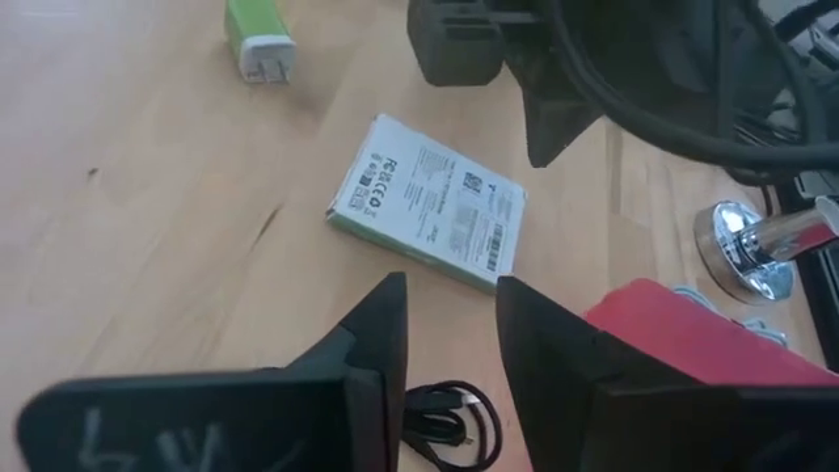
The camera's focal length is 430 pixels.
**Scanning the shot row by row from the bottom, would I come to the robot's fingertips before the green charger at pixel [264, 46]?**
Yep.

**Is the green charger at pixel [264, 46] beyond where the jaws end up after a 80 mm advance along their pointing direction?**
Yep

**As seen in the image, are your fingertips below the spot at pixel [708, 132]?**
Yep.

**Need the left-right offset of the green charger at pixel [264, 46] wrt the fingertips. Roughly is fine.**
I'd say 0.10 m to the left.

